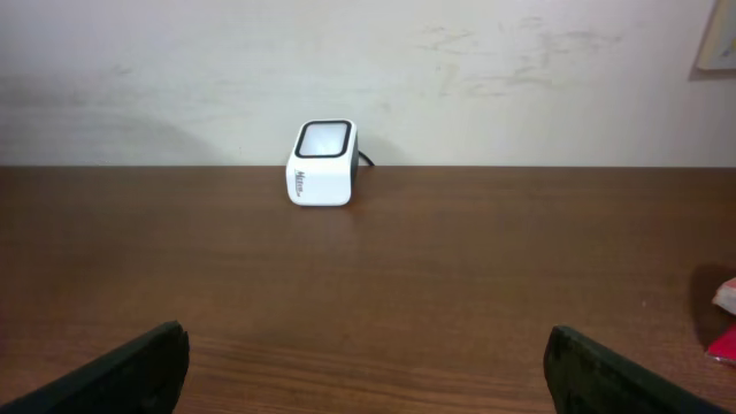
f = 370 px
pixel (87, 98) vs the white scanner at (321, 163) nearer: The white scanner at (321, 163).
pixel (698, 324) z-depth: 30.1 centimetres.
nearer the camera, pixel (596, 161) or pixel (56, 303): Pixel (56, 303).
